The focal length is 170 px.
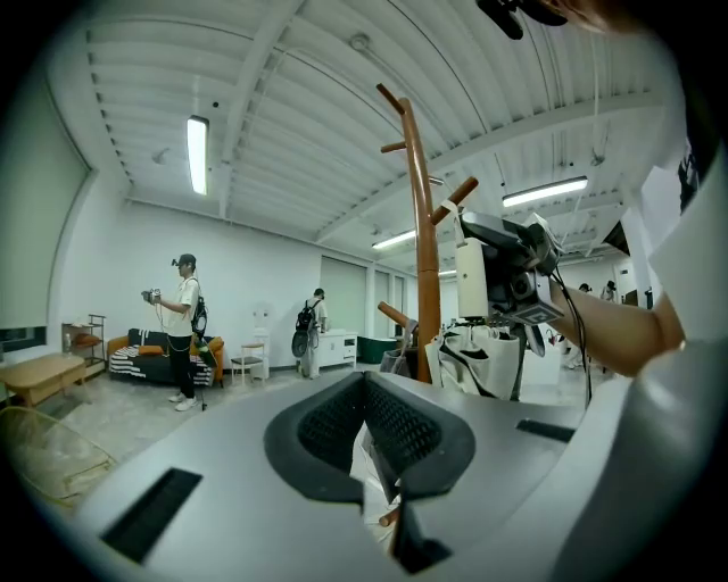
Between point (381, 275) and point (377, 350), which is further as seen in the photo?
point (381, 275)

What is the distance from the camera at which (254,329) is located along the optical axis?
3.48 meters

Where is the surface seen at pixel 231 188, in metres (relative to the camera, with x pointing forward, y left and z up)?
(2.479, 2.526, 1.922)

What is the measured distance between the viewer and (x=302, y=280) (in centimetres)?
447.5

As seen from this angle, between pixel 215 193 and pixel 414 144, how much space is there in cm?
414.7

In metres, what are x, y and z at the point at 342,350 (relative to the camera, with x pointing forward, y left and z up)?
(4.508, 0.610, -1.668)

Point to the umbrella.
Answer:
[484, 356]

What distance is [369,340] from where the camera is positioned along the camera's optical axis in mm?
5160

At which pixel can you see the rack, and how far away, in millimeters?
(427, 251), 270 millimeters

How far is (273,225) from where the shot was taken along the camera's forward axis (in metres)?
3.77

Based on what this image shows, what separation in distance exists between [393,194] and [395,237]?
1269mm

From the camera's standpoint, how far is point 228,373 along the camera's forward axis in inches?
116.94

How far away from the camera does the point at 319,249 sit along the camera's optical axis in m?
4.89

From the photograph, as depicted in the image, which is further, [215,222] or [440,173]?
[215,222]

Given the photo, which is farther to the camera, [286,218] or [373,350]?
[373,350]

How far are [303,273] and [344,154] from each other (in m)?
3.17

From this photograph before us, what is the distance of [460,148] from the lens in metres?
1.72

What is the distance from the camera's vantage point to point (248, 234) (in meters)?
3.55

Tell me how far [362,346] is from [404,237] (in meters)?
3.50
